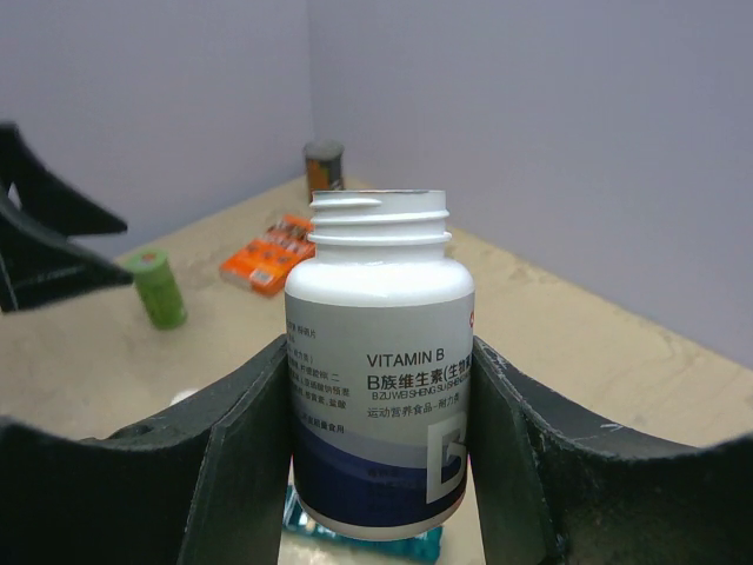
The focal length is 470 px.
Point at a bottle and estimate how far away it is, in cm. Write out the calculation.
Location: (379, 401)
Endpoints: (380, 191), (380, 540)
Span in the image = 540 − 191 = 349 px
Actual span ≈ 8.3 cm
Distance = focal length × actual span / span in the image = 470 × 8.3 / 349 = 11.2 cm
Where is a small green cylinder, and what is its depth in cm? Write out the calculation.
Location: (158, 286)
Endpoints: (143, 252), (172, 329)
Span in the image = √((172 − 143)² + (329 − 252)²) = 82 px
Actual span ≈ 11.4 cm
Distance = focal length × actual span / span in the image = 470 × 11.4 / 82 = 65.3 cm
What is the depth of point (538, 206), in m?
0.716
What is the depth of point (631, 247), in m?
0.641
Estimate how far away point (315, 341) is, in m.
0.108
